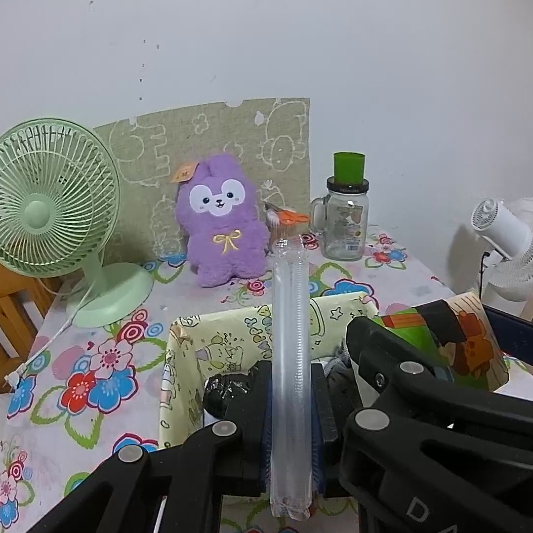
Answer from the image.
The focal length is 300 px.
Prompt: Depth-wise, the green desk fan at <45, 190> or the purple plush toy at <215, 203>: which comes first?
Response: the green desk fan

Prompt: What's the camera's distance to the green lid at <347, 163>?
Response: 17.5 inches

